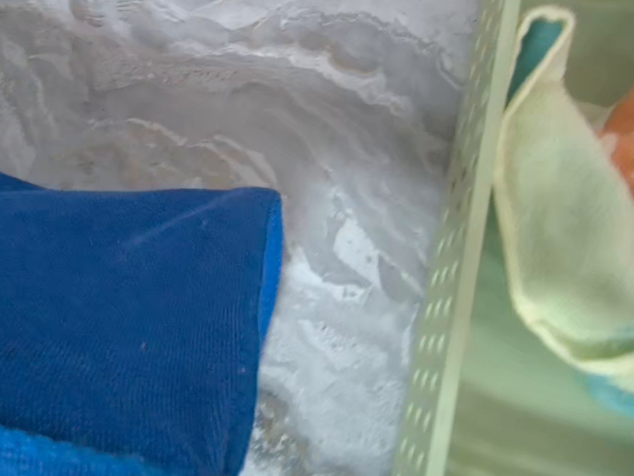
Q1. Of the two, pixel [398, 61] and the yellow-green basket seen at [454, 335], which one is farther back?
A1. Pixel [398, 61].

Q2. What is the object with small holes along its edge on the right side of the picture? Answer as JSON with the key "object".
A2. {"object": "basket"}

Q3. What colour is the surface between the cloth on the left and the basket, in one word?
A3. Grey

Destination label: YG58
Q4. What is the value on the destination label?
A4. It's YG58.

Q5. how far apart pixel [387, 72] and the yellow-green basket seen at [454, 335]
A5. 6.4 inches.

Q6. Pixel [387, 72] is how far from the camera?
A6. 11.4 inches.

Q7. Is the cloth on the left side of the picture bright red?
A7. No, it's blue.

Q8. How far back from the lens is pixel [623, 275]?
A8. 8.1 inches.

